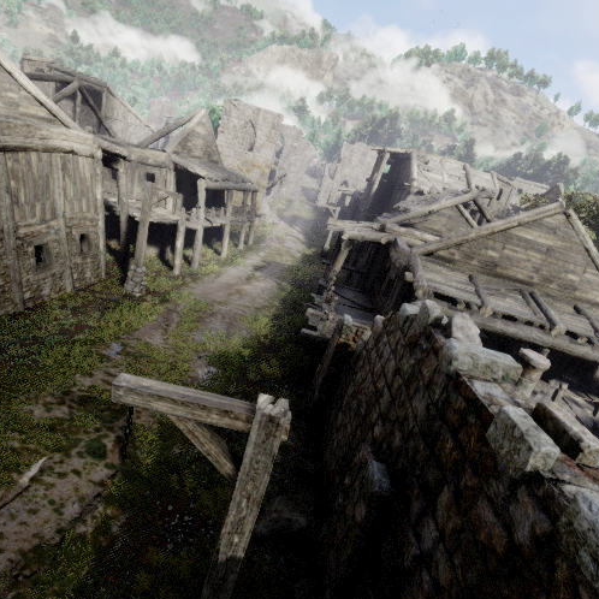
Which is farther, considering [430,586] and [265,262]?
[265,262]

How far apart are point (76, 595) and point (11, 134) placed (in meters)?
12.2

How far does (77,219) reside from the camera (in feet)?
48.7

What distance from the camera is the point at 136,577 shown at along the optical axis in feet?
19.7

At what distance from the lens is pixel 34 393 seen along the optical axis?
9.05 meters

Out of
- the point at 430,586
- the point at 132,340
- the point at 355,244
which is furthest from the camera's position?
the point at 355,244

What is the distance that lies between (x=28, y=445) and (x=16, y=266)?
6.98 meters

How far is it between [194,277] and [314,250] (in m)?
18.7

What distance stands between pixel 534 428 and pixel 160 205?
22.9 meters

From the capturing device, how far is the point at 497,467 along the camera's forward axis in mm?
3201

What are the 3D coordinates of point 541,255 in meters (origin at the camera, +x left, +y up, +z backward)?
(-8.77, 1.56, -14.41)

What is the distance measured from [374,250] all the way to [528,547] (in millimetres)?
20926

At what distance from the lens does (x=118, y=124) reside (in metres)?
42.8

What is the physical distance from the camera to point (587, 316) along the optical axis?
13926 millimetres

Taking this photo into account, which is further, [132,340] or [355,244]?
[355,244]

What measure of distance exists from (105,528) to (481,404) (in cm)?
667

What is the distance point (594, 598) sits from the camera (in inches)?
83.4

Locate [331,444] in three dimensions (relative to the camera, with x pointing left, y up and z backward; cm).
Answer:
(-75, -347, -907)

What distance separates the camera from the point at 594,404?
14.6 meters

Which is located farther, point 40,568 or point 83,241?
point 83,241

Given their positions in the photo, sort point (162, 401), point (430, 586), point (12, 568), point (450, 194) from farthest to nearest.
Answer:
point (450, 194)
point (12, 568)
point (430, 586)
point (162, 401)

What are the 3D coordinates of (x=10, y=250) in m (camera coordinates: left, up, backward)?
(9.06, 1.51, -11.78)

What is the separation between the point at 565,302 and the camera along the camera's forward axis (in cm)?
1470
